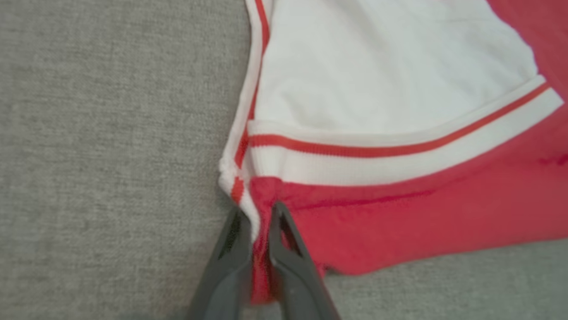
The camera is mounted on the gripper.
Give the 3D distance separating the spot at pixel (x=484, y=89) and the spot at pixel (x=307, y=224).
Straight line: 10.9 cm.
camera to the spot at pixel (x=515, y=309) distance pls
It's about 12.6 cm away.
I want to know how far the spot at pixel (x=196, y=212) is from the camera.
Approximately 9.6 cm.
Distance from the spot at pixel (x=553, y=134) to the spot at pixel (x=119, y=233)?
That's roughly 19.0 cm.
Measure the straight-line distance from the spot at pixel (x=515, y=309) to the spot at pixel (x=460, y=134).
7.4 cm
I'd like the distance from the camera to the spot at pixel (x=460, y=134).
Roughly 13.2 cm.
